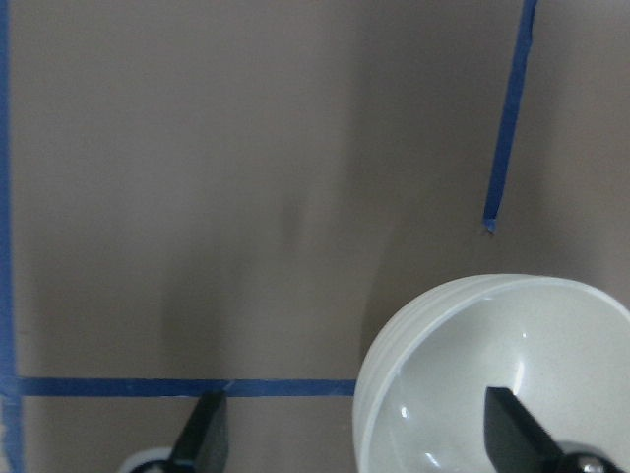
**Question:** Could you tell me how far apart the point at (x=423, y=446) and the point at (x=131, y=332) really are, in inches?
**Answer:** I'd say 6.9 inches.

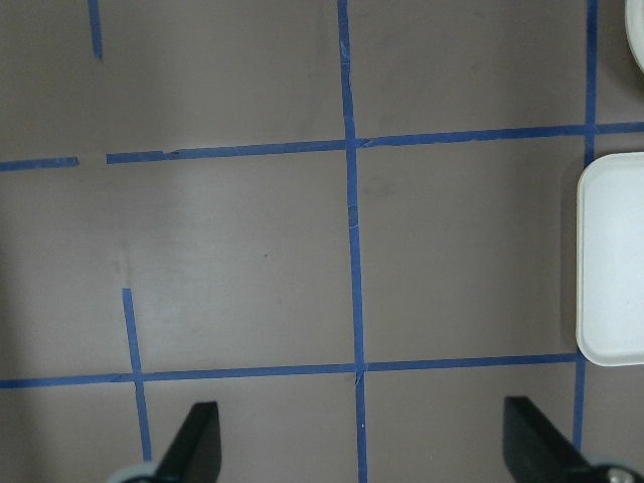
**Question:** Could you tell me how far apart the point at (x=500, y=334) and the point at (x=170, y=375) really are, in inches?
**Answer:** I'd say 14.3 inches.

